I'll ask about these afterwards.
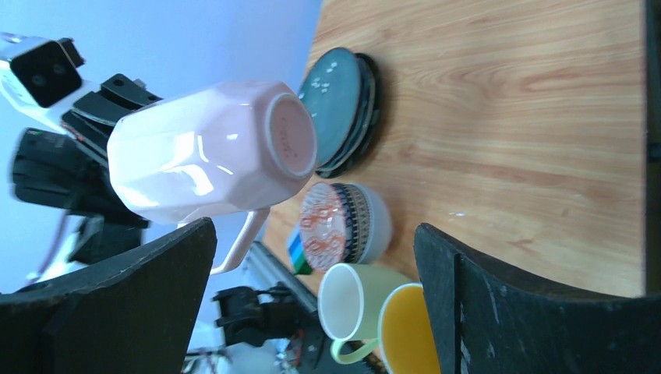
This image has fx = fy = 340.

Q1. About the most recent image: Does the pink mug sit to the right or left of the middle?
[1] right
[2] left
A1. 2

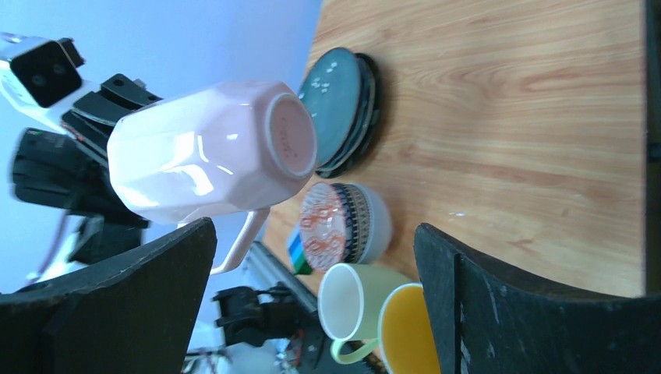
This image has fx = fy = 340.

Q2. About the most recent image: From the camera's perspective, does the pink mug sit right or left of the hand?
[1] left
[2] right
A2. 1

